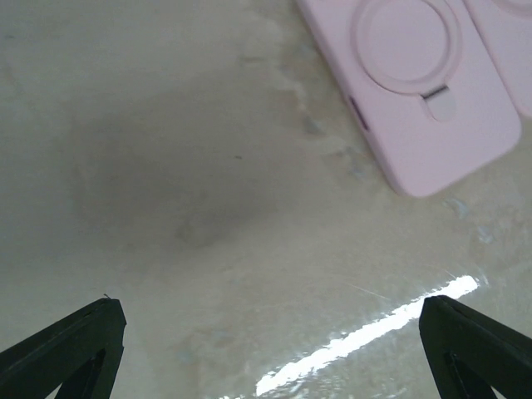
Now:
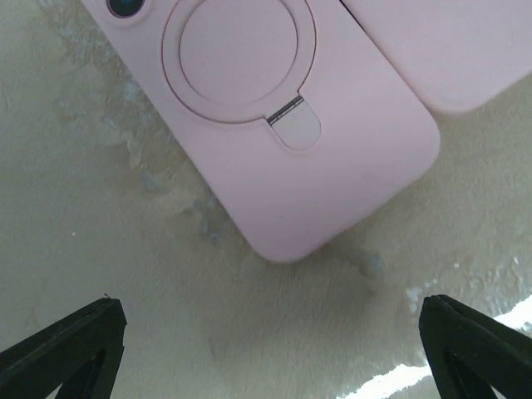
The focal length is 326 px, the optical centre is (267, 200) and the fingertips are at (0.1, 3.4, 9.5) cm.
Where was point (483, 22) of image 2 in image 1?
out of view
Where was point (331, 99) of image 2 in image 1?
[465, 92]
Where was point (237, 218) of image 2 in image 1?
[393, 158]
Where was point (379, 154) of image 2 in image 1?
[486, 135]
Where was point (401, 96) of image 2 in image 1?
[505, 100]
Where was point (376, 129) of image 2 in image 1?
[487, 118]
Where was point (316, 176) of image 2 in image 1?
[446, 142]
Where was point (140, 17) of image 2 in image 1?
out of view
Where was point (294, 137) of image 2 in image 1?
[441, 113]
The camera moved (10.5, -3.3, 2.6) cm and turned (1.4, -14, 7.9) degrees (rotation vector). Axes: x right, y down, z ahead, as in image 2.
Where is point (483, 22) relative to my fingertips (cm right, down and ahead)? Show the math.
Same point in image 1: out of view, so can't triangulate
Estimated depth ≈ 10.2 cm
Right of the camera = (x - centre x) · depth / focal length = (483 - 267) · 10.2 / 326 = 6.8 cm
Down from the camera = (y - centre y) · depth / focal length = (22 - 200) · 10.2 / 326 = -5.6 cm
Offset = (right, down, depth) - fingertips = (6.8, -5.6, 10.2) - (0.1, 3.4, 9.5) = (6.7, -9.0, 0.7) cm
Between the fingers? no
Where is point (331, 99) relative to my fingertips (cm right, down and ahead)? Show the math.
Same point in image 1: (465, 92)
Lens distortion: small
Without the rotation = (465, 92) rotated by (-1.4, 14, -7.9) degrees = (571, 42)
Shift in x = 571 - 331 = 240 px
Pixels from centre = 571 - 267 = 304 px
Depth = (focal length · move right - pixels from centre · move ahead) / shift = (326 · 10.5 - 304 · 2.6) / 240 = (3423 - 790.4) / 240 = 2632.6 / 240 = 11.0 cm
Right of the camera = (x - centre x) · depth / focal length = (331 - 267) · 11.0 / 326 = 2.2 cm
Down from the camera = (y - centre y) · depth / focal length = (99 - 200) · 11.0 / 326 = -3.4 cm
Offset = (right, down, depth) - fingertips = (2.2, -3.4, 11.0) - (0.1, 3.4, 9.5) = (2.1, -6.8, 1.5) cm
Between the fingers? no
